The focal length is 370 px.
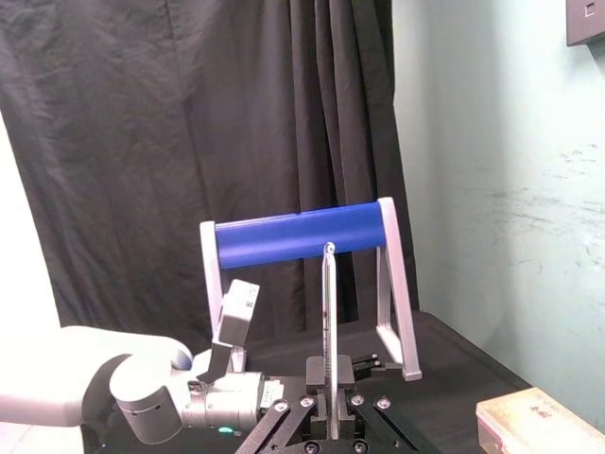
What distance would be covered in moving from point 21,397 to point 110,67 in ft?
3.867

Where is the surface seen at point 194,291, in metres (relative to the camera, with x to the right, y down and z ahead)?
(-0.399, 0.209, 1.324)

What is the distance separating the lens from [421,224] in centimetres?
133.5

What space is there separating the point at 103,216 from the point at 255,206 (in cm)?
56.3

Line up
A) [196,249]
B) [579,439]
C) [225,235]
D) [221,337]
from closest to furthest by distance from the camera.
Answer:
[221,337], [579,439], [225,235], [196,249]

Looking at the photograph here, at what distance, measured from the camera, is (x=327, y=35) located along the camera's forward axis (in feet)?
3.032

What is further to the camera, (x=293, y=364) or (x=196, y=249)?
(x=196, y=249)

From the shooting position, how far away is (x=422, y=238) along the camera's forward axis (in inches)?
52.99

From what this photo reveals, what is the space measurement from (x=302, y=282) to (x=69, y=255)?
889mm

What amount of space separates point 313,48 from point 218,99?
355 mm

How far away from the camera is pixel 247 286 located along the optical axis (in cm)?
31.3

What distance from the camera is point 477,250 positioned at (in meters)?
1.037

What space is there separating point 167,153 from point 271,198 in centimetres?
39.0

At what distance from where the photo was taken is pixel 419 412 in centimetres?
50.1

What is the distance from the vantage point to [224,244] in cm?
55.9

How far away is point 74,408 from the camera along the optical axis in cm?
37.1

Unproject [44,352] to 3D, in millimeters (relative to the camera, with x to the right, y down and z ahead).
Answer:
(-281, 128, 396)

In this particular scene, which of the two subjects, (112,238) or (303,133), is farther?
(112,238)

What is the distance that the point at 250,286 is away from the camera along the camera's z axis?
313mm

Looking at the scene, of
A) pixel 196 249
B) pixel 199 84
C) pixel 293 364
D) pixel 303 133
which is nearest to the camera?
pixel 293 364

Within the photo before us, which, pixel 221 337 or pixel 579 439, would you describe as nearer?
pixel 221 337

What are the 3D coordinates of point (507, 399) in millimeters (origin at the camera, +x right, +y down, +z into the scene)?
(232, 192, 425)

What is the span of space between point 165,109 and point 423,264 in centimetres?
104.8
